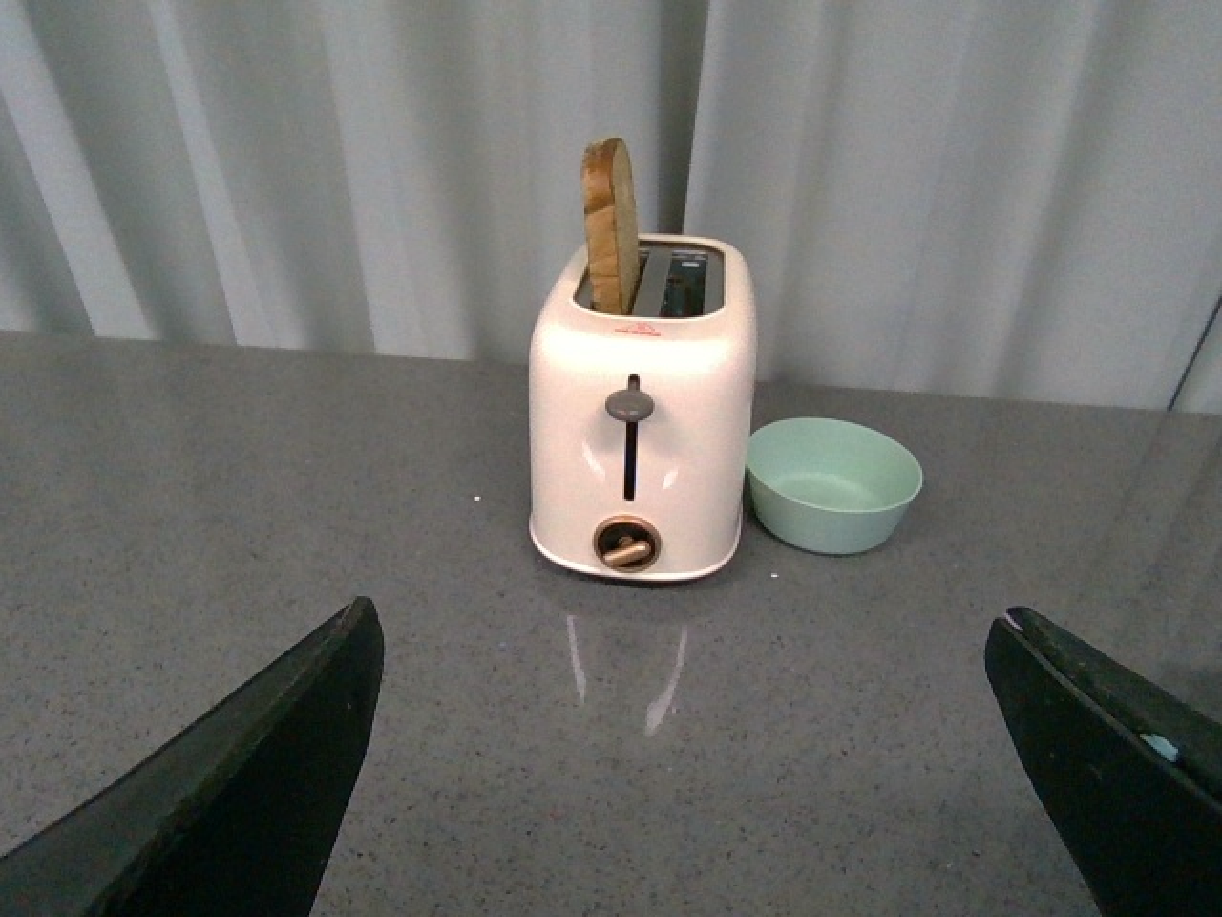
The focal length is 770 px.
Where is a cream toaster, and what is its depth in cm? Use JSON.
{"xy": [642, 392], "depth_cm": 37.7}
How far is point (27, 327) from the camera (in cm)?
81.4
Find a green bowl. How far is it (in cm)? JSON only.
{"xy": [833, 482], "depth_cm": 57.6}
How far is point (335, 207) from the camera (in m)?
0.703
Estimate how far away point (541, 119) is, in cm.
61.6
